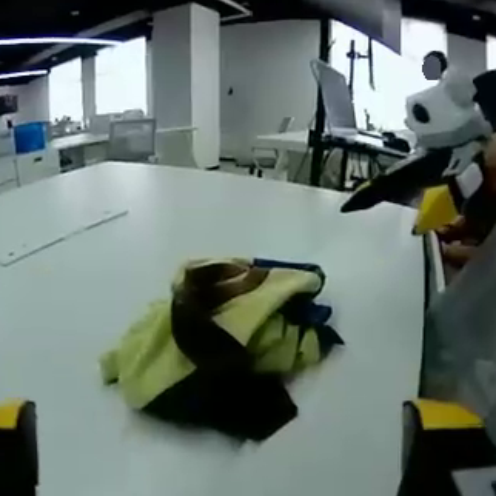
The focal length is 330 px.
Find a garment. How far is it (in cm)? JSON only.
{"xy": [207, 358], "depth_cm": 22.2}
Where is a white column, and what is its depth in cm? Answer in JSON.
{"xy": [187, 31], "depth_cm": 353.4}
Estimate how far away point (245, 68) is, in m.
4.423
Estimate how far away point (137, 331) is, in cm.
29.4
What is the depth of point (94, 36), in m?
4.379
